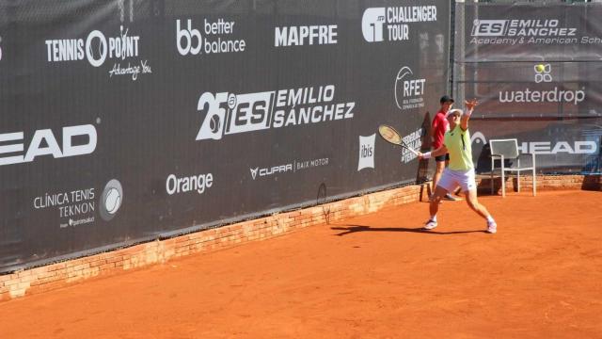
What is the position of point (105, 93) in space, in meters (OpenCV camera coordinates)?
(-2.33, -0.90, 12.39)

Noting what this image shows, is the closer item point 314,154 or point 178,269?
point 178,269

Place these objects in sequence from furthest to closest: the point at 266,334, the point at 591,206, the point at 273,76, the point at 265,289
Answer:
the point at 591,206
the point at 273,76
the point at 265,289
the point at 266,334

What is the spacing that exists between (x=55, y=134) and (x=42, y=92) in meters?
0.51

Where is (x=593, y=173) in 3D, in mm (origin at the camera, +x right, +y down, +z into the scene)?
(5659, 82, 20141)

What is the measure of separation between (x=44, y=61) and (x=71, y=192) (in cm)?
157

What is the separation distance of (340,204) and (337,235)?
1.31 m

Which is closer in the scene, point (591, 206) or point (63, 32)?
point (63, 32)

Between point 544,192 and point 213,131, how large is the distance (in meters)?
8.17

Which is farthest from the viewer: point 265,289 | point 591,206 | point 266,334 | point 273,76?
point 591,206

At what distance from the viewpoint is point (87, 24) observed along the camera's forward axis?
12039mm

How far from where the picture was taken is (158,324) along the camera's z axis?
10508 mm

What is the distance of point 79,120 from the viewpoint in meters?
12.0

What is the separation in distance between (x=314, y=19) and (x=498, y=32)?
17.0 feet

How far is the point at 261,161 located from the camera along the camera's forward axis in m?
15.1

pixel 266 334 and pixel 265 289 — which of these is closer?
pixel 266 334

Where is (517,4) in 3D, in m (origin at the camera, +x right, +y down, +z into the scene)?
(4.09, -3.11, 19.59)

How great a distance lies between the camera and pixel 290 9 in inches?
603

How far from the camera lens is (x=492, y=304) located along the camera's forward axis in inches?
448

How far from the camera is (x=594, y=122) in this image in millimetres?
19953

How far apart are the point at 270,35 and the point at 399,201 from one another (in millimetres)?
4722

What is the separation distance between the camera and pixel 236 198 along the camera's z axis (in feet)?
48.4

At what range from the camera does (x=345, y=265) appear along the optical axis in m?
13.5
